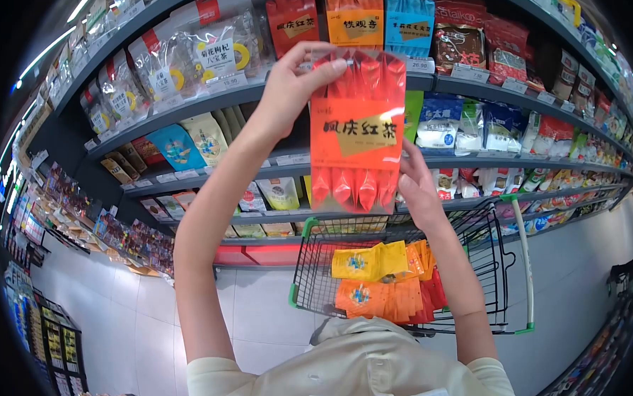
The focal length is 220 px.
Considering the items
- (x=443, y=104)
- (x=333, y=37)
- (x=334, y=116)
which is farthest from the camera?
(x=443, y=104)

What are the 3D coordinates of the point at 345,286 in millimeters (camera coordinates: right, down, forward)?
(121, 384, 887)

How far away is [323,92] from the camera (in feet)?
0.70

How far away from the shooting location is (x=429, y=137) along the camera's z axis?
0.54 metres

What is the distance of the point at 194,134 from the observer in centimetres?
53.6

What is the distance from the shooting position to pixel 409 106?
1.602 feet

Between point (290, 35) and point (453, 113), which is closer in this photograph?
point (290, 35)

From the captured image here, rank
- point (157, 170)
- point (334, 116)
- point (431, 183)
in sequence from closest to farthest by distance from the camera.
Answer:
point (334, 116) → point (431, 183) → point (157, 170)

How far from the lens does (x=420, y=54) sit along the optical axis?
34.0 cm

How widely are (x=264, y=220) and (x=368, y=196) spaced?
28.84 inches

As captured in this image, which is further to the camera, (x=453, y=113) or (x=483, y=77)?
(x=453, y=113)

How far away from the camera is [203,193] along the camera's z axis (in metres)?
0.23

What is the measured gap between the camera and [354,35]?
316 mm

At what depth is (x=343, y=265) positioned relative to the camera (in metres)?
0.94

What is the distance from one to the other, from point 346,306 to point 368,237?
32.4 cm

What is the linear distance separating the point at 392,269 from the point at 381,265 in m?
0.06

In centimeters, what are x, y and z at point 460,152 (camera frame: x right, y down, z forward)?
(45.1, -14.9, 56.7)

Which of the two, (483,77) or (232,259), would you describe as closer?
(483,77)

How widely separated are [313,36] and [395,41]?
0.566 ft

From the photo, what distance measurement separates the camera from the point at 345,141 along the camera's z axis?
0.758 feet

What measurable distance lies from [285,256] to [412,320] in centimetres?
72.9

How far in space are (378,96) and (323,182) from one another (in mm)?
118

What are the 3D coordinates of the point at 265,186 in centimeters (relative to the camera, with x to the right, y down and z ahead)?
(-18.5, -4.3, 78.1)
